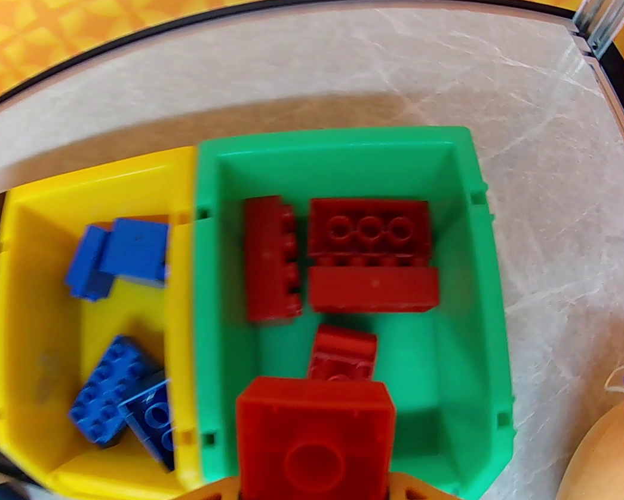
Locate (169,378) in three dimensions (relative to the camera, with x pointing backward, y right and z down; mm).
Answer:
(-142, -55, 49)

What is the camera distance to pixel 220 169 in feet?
0.544

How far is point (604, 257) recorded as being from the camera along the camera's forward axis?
0.721 ft

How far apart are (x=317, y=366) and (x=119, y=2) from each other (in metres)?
0.339

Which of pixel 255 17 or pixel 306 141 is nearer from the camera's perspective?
pixel 306 141

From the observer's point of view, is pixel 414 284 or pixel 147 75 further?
pixel 147 75

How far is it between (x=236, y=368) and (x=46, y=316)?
125 millimetres

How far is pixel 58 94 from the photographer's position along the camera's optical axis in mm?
290

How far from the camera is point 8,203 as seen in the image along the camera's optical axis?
0.172m

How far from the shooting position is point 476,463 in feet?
0.457

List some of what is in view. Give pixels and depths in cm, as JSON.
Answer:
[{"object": "red square plastic brick", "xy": [315, 427], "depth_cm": 7.2}]

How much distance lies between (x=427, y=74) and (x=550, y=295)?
0.568ft

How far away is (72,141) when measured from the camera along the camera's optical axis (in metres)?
0.272

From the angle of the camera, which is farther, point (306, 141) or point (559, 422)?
point (559, 422)

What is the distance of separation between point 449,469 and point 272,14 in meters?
0.359

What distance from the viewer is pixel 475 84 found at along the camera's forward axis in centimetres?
25.9

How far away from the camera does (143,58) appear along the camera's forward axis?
28.8 cm

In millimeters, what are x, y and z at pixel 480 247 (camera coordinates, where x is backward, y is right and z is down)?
(-148, 66, -2)
